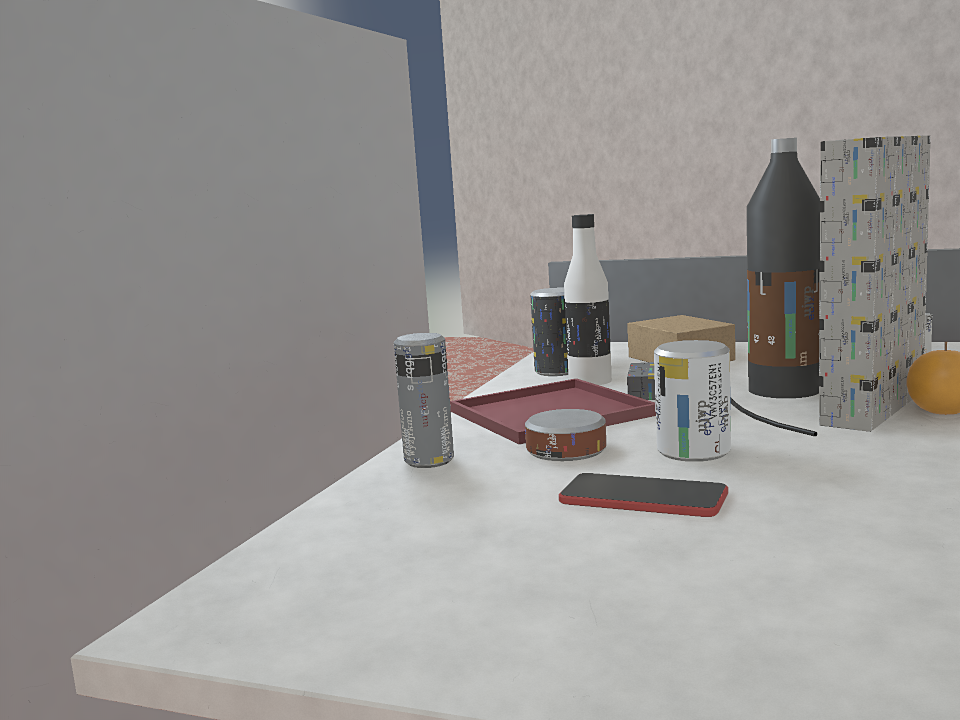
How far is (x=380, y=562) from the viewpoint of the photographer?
71.5 cm

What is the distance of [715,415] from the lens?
893 mm

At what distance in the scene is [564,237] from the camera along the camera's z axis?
5.115 metres

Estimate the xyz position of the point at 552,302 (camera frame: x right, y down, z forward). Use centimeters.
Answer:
(10.3, -8.2, 130.1)

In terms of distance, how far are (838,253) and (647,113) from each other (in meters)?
3.652

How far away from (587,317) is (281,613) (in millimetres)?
699

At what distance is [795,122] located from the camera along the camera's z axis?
370.5 centimetres

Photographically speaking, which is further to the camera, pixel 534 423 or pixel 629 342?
pixel 629 342

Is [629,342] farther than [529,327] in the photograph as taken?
No

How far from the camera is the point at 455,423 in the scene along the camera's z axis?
1.107 m

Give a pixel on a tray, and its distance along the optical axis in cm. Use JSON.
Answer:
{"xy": [532, 400], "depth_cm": 118.1}

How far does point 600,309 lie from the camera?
4.052 ft

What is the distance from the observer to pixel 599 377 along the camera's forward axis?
1.251 meters

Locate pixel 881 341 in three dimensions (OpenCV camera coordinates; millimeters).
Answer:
(424, -20, 963)

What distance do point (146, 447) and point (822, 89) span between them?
3300 millimetres

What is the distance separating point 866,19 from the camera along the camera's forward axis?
337.2cm

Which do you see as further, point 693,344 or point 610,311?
point 610,311

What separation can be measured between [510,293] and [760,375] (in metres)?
4.559
